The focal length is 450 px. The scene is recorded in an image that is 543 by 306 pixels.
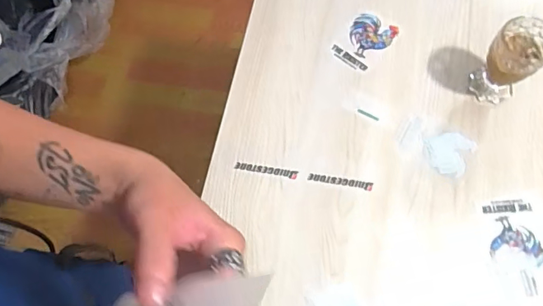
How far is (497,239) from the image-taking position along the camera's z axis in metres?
0.630

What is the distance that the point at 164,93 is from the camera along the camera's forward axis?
5.052 ft

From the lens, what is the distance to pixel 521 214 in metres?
0.638

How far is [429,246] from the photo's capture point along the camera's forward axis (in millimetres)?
636

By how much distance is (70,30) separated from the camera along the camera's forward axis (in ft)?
4.523

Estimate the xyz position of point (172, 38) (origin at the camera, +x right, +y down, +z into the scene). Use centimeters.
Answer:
(-37.6, -43.3, 169.4)

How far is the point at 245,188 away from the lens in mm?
676

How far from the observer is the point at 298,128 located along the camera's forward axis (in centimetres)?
69.6

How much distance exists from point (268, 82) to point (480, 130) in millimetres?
334

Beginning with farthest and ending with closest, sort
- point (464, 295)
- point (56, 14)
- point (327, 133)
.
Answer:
1. point (56, 14)
2. point (327, 133)
3. point (464, 295)

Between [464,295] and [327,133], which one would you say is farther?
[327,133]

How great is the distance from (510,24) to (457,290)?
0.375m

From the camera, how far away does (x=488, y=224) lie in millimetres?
639

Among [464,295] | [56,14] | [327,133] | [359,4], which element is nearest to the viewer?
[464,295]

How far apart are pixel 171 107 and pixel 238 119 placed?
85.0cm

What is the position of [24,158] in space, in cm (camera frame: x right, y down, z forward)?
(-18.1, 0.4, 32.8)

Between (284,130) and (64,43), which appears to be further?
(64,43)

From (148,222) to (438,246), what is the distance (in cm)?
48.8

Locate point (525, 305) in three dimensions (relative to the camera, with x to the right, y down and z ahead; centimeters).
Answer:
(34.0, 20.3, 59.8)

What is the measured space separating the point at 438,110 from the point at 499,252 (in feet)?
0.736

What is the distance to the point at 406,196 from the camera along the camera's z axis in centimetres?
65.6

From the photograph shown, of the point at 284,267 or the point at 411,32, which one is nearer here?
the point at 284,267

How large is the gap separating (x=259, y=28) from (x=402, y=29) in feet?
0.784
